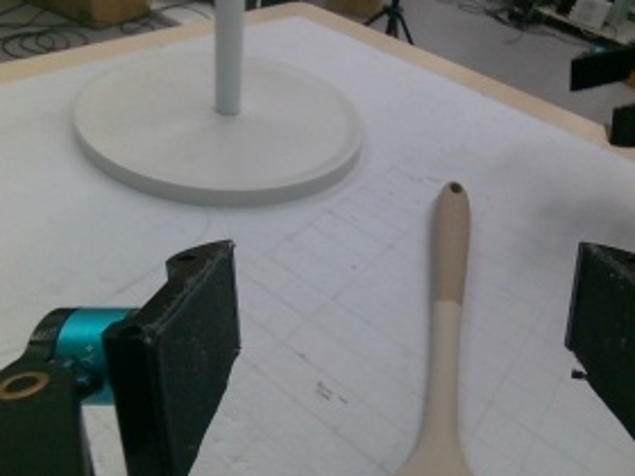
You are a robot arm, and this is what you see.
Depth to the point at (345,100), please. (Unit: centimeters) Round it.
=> 42 centimeters
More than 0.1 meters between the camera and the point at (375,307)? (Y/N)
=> Y
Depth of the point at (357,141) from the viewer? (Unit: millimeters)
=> 371 millimeters
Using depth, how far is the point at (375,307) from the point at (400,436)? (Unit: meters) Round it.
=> 0.07 meters
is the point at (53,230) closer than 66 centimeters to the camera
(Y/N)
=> Y
